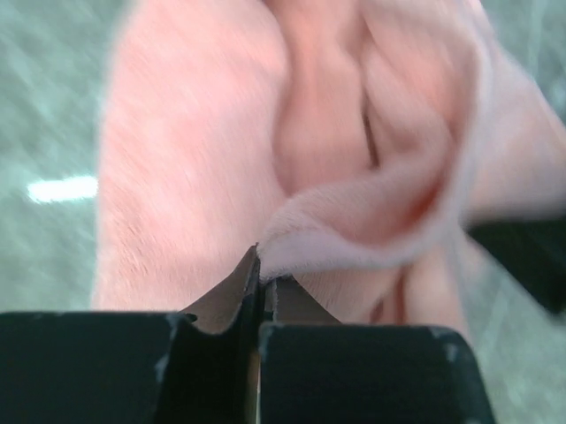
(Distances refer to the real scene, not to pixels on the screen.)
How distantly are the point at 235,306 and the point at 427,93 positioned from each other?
0.186 m

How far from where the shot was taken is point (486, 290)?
0.256 meters

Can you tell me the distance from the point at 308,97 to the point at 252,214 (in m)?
0.081

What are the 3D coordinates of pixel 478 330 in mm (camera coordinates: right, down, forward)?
(148, 88, 259)

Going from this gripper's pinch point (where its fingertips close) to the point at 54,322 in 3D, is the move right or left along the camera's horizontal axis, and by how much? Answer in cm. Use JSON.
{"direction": "left", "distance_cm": 1.6}

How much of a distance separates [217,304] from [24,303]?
7.45 inches

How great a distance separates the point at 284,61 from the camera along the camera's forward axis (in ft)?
0.679

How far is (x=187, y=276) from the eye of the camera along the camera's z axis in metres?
0.197

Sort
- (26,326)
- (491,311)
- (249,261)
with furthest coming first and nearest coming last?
(491,311) → (249,261) → (26,326)

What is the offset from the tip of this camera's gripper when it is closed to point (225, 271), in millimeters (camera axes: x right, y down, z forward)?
(-27, 15, 50)

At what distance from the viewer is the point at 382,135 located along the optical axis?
0.214 metres

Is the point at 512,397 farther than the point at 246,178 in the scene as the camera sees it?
Yes

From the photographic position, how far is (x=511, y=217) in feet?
0.692

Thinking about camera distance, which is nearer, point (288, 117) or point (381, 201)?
point (381, 201)

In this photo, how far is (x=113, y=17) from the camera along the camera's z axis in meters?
0.201

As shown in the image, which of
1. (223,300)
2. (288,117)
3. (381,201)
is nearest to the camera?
(223,300)

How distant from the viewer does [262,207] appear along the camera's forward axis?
0.662ft

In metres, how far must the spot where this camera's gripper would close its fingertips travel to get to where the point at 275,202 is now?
0.059

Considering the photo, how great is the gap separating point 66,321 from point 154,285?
17.4cm

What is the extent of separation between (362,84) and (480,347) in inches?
8.41

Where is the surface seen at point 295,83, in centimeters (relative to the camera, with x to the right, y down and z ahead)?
(0.9, -8.1, 21.5)

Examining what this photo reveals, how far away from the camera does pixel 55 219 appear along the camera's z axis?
20.6cm

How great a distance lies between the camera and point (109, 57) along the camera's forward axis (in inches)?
7.99

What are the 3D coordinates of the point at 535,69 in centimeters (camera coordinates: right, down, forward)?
(18.3, -10.5, 24.7)

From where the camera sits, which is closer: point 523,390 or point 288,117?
point 288,117

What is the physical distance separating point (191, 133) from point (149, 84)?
0.125 ft

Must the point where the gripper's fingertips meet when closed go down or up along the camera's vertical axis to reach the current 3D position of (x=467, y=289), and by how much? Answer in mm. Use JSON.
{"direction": "down", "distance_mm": 38}
